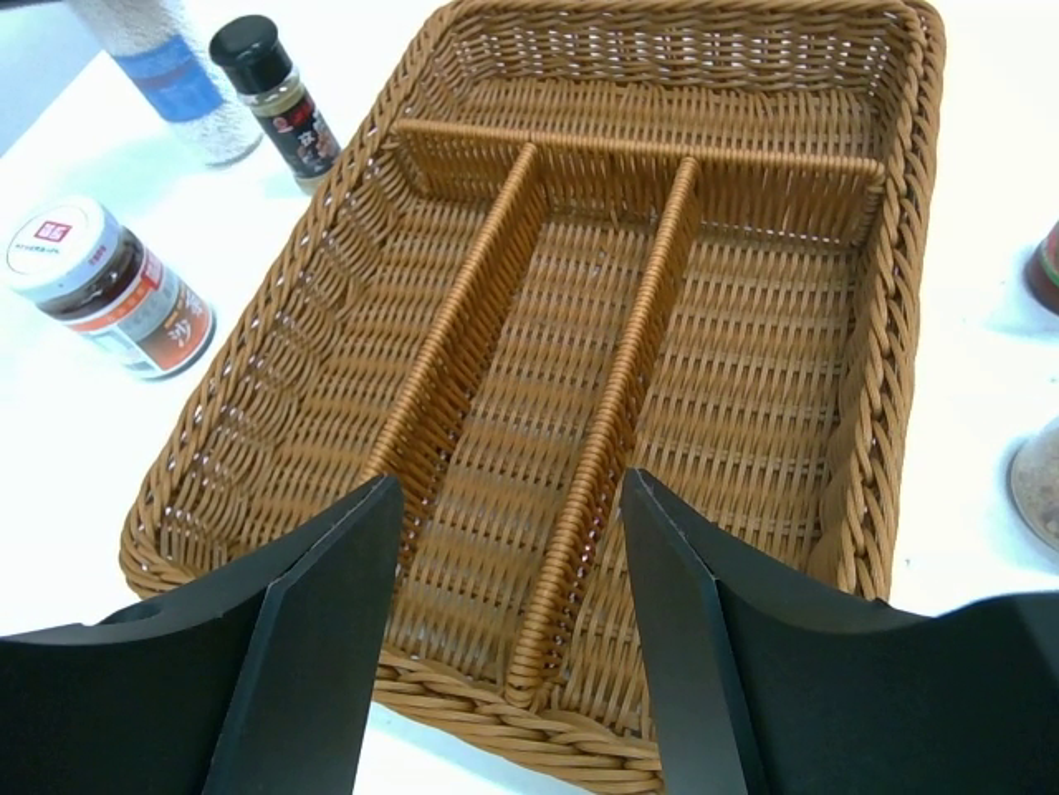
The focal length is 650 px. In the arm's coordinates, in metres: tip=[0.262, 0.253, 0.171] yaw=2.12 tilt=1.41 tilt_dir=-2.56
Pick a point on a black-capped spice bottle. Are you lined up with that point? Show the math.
Black-capped spice bottle: at (249, 50)
Going straight down, the gripper lands at: (594, 620)
Gap right in the image ≈ -0.160 m
Gap up in the image ≈ 0.292 m
Image right, in the arm's axes = (cos(yaw), sin(yaw)) = (cos(2.12), sin(2.12)) = (-0.522, 0.853)
Image up, in the arm's axes = (-sin(yaw), cos(yaw)) = (-0.853, -0.522)
Move = gap right · image right + gap up · image up = -0.160 · (-0.522, 0.853) + 0.292 · (-0.853, -0.522) = (-0.166, -0.289) m
Target = tip + move = (0.262, 0.253) + (-0.166, -0.289) = (0.096, -0.036) m
Distance to move = √((-0.166)² + (-0.289)²) = 0.333 m
Lined up (within 0.02 m)? 0.333 ≥ 0.02, so no
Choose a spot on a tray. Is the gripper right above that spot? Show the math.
Tray: at (613, 236)
Going straight down, the gripper lands at: (594, 620)
Gap right in the image ≈ 0.024 m
Gap up in the image ≈ 0.206 m
Image right, in the arm's axes = (cos(yaw), sin(yaw)) = (cos(2.12), sin(2.12)) = (-0.522, 0.853)
Image up, in the arm's axes = (-sin(yaw), cos(yaw)) = (-0.853, -0.522)
Move = gap right · image right + gap up · image up = 0.024 · (-0.522, 0.853) + 0.206 · (-0.853, -0.522) = (-0.188, -0.087) m
Target = tip + move = (0.262, 0.253) + (-0.188, -0.087) = (0.074, 0.166) m
Distance to move = √((-0.188)² + (-0.087)²) = 0.207 m
Lined up (within 0.02 m)? 0.207 ≥ 0.02, so no
